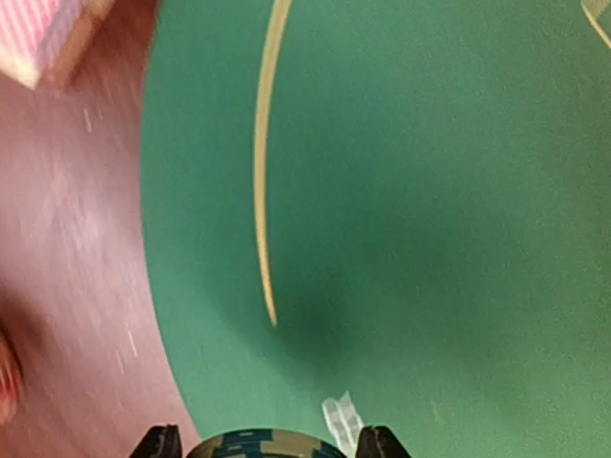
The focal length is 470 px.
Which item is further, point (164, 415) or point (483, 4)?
point (164, 415)

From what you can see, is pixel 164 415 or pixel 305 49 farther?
pixel 164 415

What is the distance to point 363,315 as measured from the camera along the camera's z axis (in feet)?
0.463

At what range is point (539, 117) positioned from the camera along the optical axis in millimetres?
133

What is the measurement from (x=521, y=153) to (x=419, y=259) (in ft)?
0.149

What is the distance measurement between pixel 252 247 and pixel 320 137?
3.7 centimetres

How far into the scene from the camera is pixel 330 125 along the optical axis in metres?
0.132

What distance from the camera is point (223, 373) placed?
0.470 ft

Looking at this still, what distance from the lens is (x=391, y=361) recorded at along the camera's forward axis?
14.4 cm

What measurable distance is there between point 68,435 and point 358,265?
12.3cm

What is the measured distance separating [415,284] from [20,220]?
0.421 ft

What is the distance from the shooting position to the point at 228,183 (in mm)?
134

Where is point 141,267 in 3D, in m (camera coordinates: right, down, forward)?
(-0.050, 0.012, 0.139)

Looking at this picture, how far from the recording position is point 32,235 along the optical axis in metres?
0.137

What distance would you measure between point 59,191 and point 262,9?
3.32 inches

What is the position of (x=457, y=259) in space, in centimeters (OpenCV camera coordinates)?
(4.6, 1.0, 13.9)

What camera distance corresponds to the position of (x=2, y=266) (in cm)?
13.8

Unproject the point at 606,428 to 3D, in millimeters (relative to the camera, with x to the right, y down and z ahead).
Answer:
(122, 81, 153)

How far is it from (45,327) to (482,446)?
0.159 m

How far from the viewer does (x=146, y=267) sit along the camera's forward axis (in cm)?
13.8
